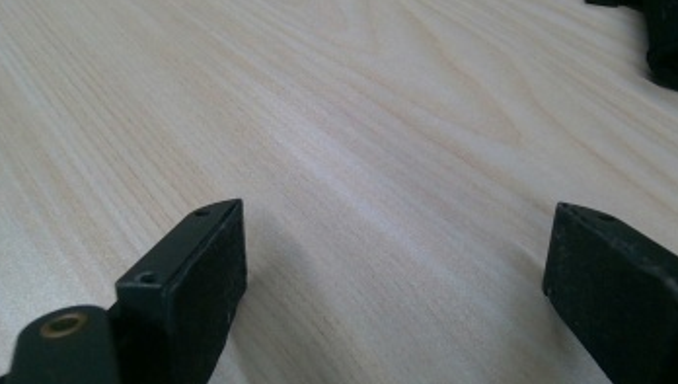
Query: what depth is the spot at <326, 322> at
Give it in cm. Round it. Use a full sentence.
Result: From the lens, the spot at <326, 322> is about 10 cm away.
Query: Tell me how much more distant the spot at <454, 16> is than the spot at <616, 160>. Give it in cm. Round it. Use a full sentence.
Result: The depth offset of the spot at <454, 16> relative to the spot at <616, 160> is 3 cm.
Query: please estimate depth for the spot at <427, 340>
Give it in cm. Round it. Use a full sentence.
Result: The range from the camera to the spot at <427, 340> is 10 cm.
